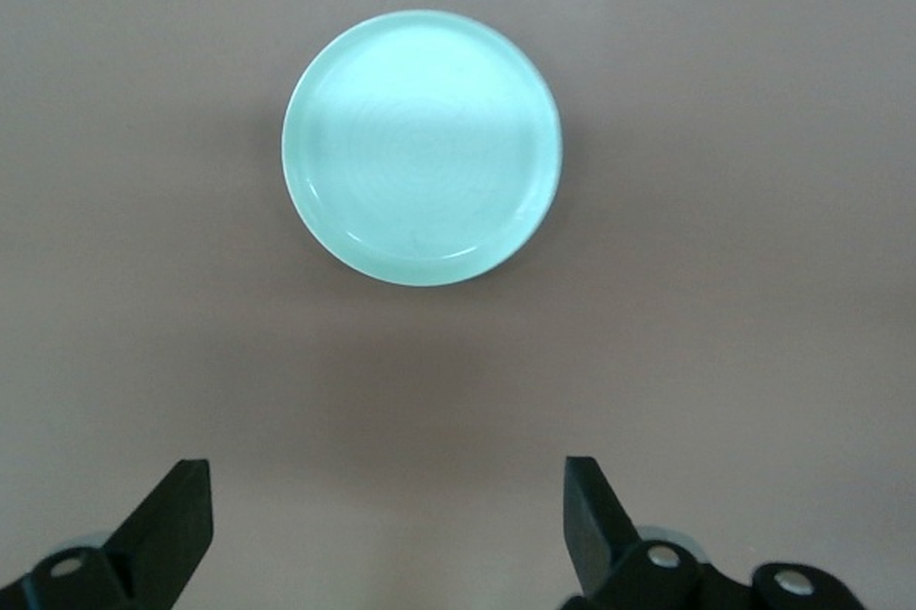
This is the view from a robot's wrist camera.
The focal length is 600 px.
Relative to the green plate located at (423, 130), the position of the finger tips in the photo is lower.
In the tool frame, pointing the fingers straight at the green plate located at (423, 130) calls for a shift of 1 centimetre right and 12 centimetres up.
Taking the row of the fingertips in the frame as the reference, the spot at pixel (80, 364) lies above it.
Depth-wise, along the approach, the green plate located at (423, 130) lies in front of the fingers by 25 centimetres.
